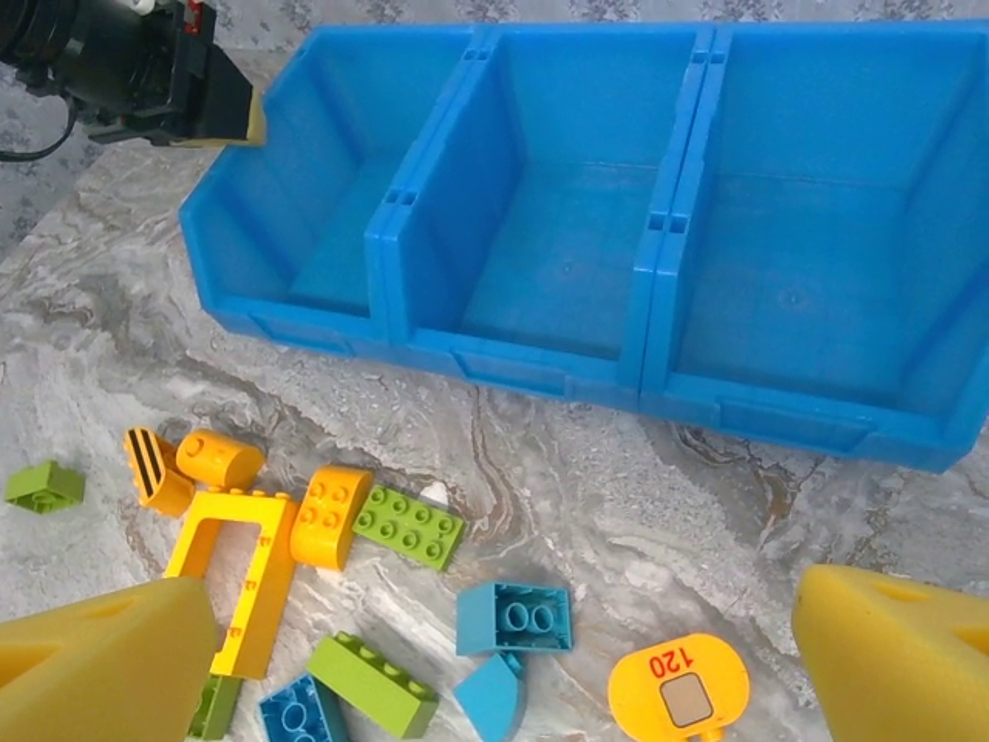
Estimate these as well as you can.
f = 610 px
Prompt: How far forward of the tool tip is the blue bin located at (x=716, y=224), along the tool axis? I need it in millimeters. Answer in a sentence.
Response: The remaining forward travel before the fingers are even with the blue bin located at (x=716, y=224) is 365 mm.

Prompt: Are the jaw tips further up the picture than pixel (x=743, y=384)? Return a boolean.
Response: False.

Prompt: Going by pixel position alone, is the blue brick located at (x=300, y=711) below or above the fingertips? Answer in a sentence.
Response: In the picture, the blue brick located at (x=300, y=711) is below the fingertips.

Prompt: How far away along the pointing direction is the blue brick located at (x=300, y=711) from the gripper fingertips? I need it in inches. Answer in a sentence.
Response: Measured along the approach axis, the fingertips are short of the blue brick located at (x=300, y=711) by 5.5 in.

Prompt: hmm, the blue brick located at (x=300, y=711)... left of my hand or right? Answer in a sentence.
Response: To line up with the blue brick located at (x=300, y=711), the gripper must shift left.

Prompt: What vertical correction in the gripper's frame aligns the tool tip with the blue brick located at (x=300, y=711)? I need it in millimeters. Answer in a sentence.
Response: The up/down move of the end effector in its own frame that lines it up with the blue brick located at (x=300, y=711) is 223 mm down.

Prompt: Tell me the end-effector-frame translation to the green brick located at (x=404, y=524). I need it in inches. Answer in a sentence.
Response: The fingertips will meet the green brick located at (x=404, y=524) after a gripper-frame move of 2.2 in to the left, 6.4 in down and 8.5 in forward.

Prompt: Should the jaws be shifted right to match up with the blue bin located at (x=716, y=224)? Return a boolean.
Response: true

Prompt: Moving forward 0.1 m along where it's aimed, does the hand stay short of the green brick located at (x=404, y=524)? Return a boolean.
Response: true

